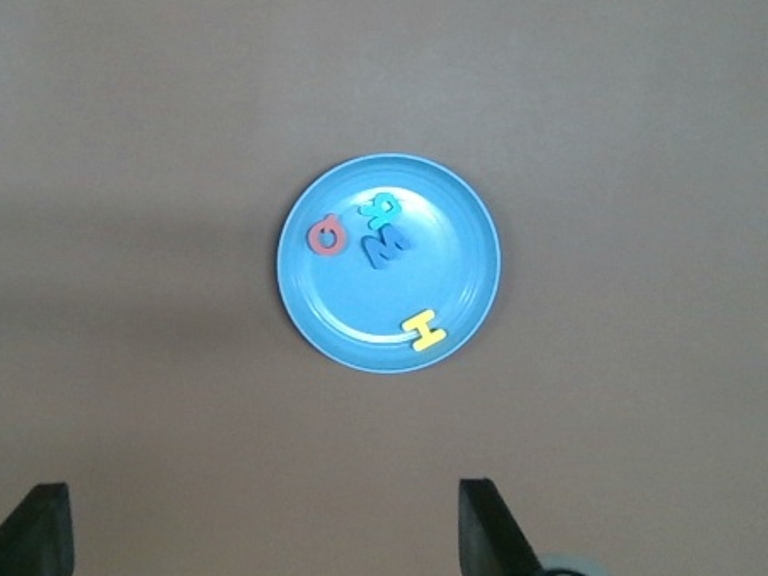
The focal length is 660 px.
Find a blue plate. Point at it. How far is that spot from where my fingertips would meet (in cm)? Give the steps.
Where the fingertips would meet: pixel (267, 489), depth ~ 16.4 cm
Blue plate: pixel (387, 254), depth ~ 59.7 cm
Forward = object depth - fingertip depth = 59.7 - 16.4 = 43.3 cm
Right of the fingertips ~ 8.0 cm
Down from the fingertips ~ -5.5 cm
Straight-line distance = sqrt(forward**2 + right**2 + down**2) = sqrt(43.3**2 + 8.0**2 + (-5.5)**2) = 44.4 cm
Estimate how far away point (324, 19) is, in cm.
57.6
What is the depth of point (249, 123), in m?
0.59
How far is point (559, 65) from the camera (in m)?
0.58
